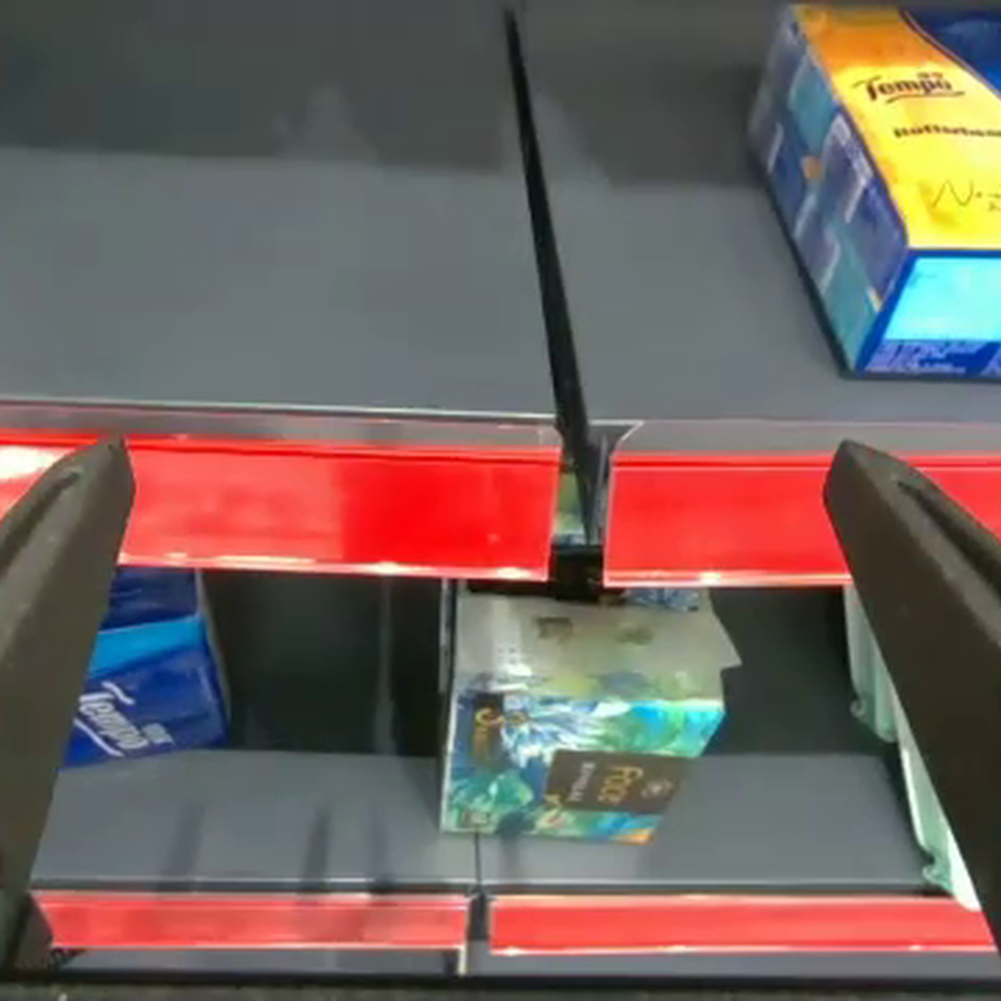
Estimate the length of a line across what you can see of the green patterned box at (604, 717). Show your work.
True span ~ 13.3 cm
Edges: (451, 708), (717, 725)
Span in the image = sqrt((717 - 451)**2 + (725 - 708)**2) = 267 px
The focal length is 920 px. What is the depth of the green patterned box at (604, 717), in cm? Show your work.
Depth = focal length * true span / span in the image = 920 * 13.3 / 267 = 45.8 cm
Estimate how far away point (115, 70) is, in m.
0.38
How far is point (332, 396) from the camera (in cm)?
26.2
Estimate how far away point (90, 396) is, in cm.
25.8
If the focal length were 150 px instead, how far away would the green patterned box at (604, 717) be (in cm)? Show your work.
Depth = focal length * true span / span in the image = 150 * 13.3 / 267 = 7.5 cm
